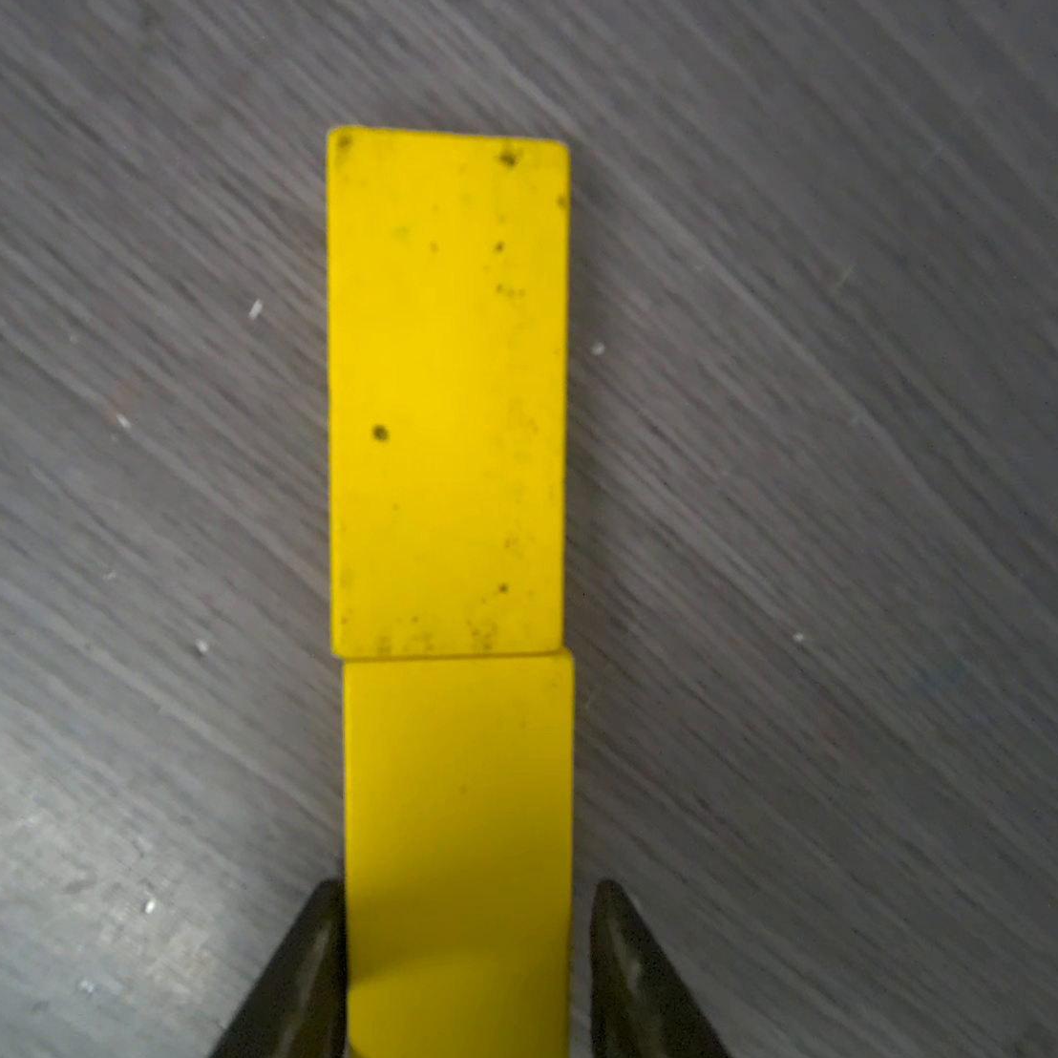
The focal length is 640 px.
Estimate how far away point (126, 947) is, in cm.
9.3
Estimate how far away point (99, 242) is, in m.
0.088
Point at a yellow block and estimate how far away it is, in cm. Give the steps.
Position in the image: (447, 211)
Opposite edges: (329, 393), (564, 391)
Span in pixels = √((564 - 329)² + (393 - 391)²) = 235 px
Real span ≈ 2.9 cm
Depth = focal length × real span / span in pixels = 640 × 2.9 / 235 = 7.9 cm
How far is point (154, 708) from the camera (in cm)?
9.2
